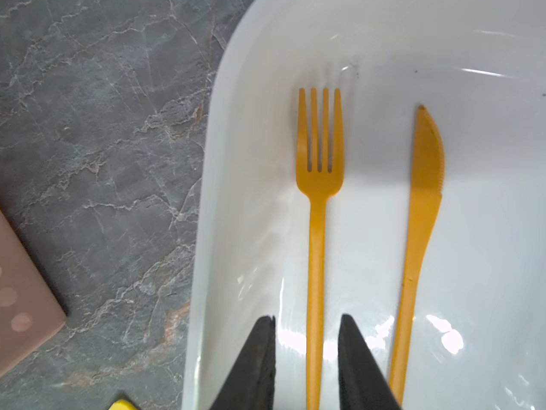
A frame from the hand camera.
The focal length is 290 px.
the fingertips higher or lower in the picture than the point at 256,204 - lower
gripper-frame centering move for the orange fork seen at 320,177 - right by 0.8 centimeters / up by 2.4 centimeters
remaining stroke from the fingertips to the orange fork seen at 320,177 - 6.0 centimeters
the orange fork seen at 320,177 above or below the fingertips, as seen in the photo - above
